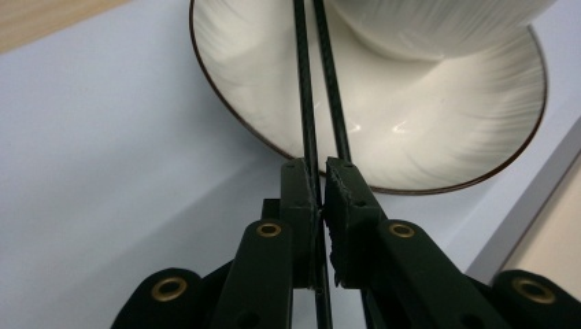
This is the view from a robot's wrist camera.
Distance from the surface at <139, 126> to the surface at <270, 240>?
Approximately 113 millimetres.
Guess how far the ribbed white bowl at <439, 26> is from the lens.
Roughly 119 millimetres from the viewpoint.
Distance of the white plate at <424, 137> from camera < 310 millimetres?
Yes.
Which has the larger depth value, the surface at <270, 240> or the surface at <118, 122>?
The surface at <118, 122>, it's more distant.
